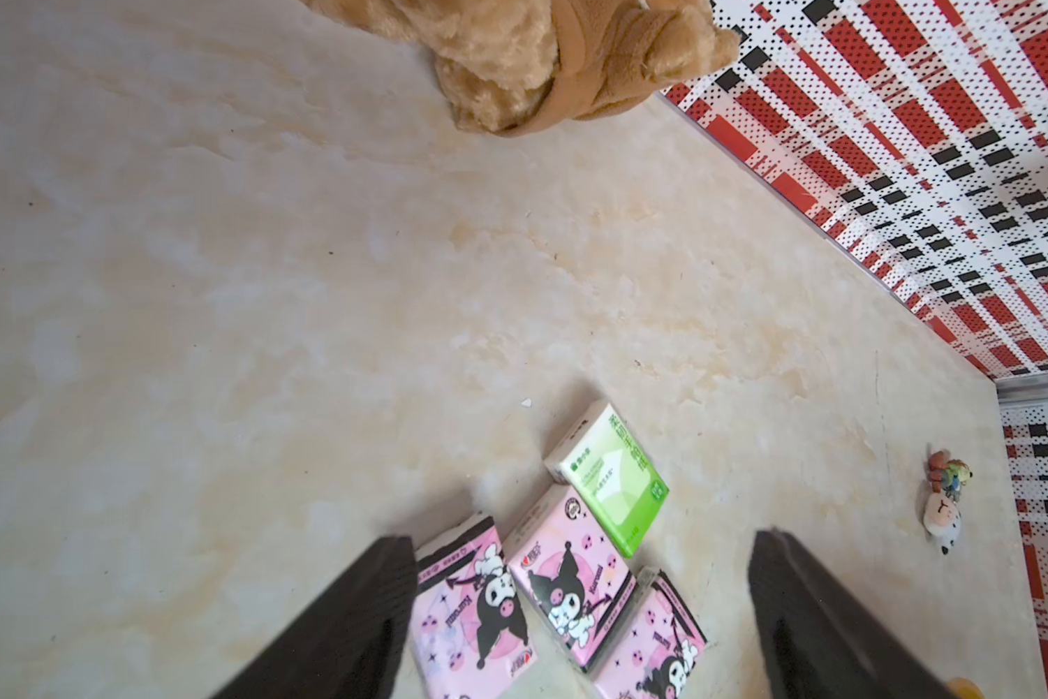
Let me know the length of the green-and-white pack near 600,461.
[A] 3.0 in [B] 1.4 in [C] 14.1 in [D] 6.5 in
[A] 3.0 in
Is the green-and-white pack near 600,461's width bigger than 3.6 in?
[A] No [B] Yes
[A] No
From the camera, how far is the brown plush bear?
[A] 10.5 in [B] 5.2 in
[A] 10.5 in
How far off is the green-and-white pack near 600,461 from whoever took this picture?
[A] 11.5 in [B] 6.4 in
[A] 11.5 in
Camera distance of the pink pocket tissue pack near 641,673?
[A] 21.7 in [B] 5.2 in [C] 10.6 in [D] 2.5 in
[C] 10.6 in
